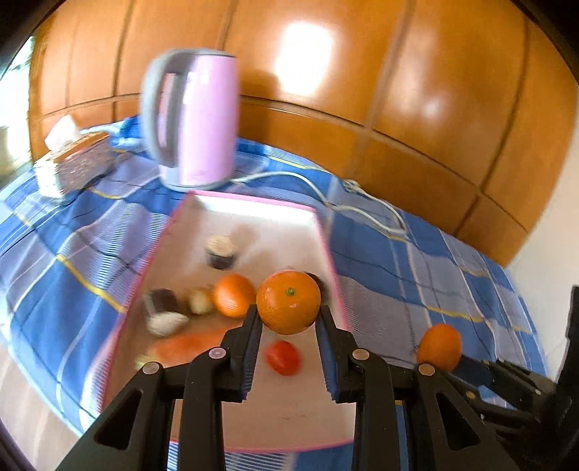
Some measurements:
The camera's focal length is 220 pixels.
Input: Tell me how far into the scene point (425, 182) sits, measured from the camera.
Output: Estimated at 47.8 cm.
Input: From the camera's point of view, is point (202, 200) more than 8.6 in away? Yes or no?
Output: yes
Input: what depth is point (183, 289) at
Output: It's about 20.3 cm away.
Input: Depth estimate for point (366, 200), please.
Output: The camera is 47.2 cm from point (366, 200).
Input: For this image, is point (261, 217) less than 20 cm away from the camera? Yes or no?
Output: no
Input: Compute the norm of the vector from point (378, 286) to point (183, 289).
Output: That's roughly 24.5 cm.
